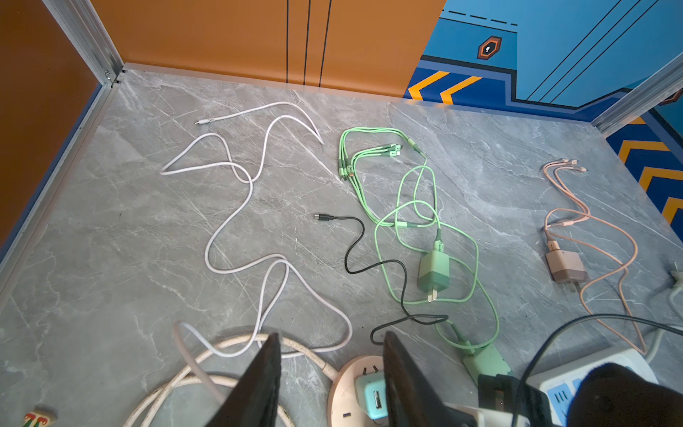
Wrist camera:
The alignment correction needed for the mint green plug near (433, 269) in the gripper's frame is 5.2in to the right and 4.9in down.
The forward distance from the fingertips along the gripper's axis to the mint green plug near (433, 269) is 7.5in.
